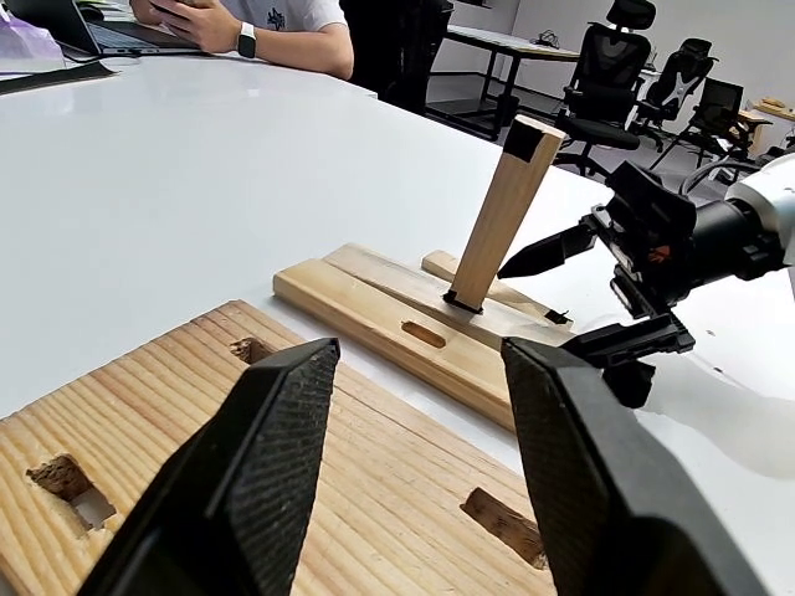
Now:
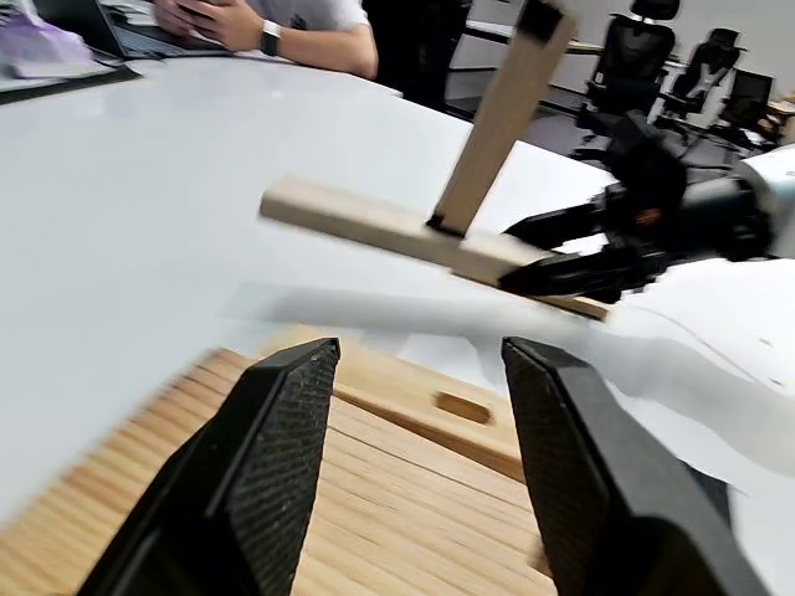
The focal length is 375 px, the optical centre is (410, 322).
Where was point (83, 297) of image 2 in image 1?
[46, 294]
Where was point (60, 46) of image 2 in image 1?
[30, 42]
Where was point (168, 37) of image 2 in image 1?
[143, 35]
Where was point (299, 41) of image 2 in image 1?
[277, 42]
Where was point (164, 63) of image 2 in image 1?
[138, 61]
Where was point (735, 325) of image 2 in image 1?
[690, 323]
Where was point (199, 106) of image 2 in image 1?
[172, 104]
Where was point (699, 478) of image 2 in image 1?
hidden
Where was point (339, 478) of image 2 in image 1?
hidden
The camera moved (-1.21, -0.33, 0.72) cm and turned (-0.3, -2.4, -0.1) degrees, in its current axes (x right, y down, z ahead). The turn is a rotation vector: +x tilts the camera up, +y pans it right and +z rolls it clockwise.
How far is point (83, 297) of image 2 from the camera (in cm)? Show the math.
In image 1: (46, 294)
Lens distortion: small
Without the rotation = (46, 294) rotated by (0.3, 2.4, 0.1) degrees = (75, 293)
Shift in x = 75 − 83 = -8 px, too small to triangulate
Depth by eye ≈ 24.2 cm
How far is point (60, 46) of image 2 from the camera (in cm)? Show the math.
In image 1: (30, 42)
Lens distortion: too large to triangulate
Depth by eye ≈ 52.9 cm
